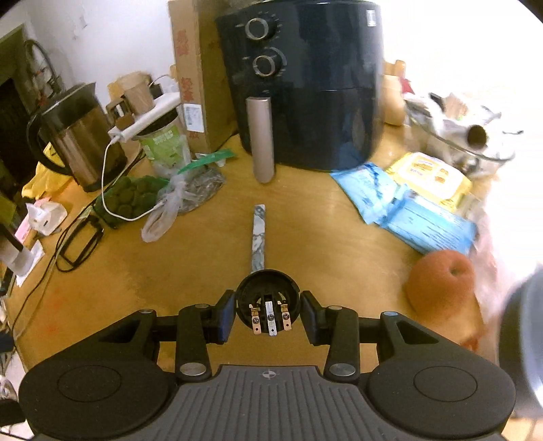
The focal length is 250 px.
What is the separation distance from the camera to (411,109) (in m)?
0.314

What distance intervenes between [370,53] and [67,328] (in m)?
0.611

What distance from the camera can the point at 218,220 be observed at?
1.235ft

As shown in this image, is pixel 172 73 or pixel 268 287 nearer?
pixel 268 287

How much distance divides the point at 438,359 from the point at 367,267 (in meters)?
0.247

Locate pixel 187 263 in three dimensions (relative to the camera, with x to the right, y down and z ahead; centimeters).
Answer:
(-11.2, 3.8, 33.6)

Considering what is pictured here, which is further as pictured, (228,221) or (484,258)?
(228,221)

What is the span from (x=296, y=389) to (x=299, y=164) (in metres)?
0.393

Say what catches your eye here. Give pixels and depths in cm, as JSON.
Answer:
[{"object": "marbled grey stick", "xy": [258, 237], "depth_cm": 33.3}, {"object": "small round black connector", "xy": [267, 299], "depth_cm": 13.9}, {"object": "black air fryer", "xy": [305, 84], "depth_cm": 29.3}, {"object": "steel kettle", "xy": [78, 135], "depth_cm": 42.8}, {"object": "wooden table", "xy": [190, 271], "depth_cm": 32.7}, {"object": "orange fruit", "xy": [441, 281], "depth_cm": 20.0}]

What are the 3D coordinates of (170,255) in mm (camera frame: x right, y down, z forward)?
(-142, 30, 349)

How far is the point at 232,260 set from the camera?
12.89 inches

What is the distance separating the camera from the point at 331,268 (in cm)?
29.8

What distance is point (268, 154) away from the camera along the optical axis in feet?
1.116

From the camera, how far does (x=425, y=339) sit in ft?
0.225

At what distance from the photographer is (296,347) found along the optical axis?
0.806 ft

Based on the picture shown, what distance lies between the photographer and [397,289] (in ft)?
0.868

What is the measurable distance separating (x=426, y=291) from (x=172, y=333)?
22.9cm

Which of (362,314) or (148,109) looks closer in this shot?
(362,314)
